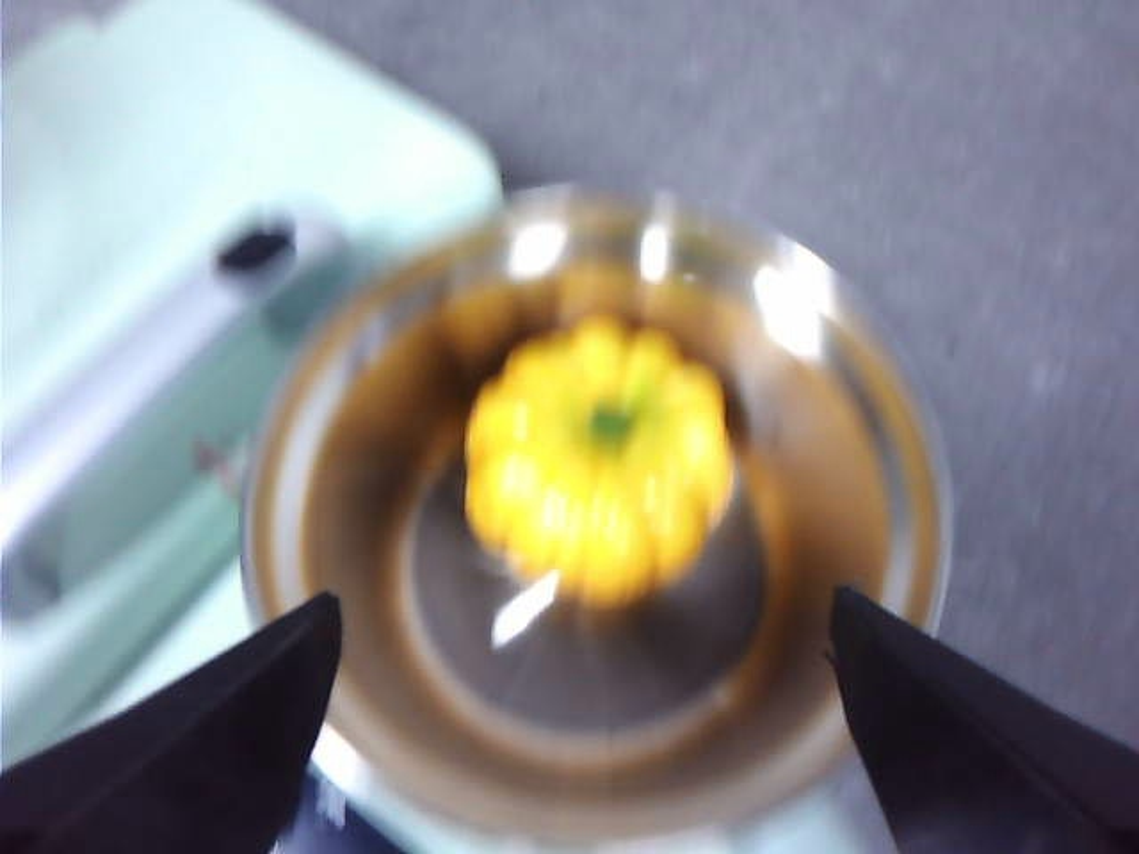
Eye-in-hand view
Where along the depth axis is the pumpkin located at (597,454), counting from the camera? 22.0 cm.
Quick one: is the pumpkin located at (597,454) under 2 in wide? nope
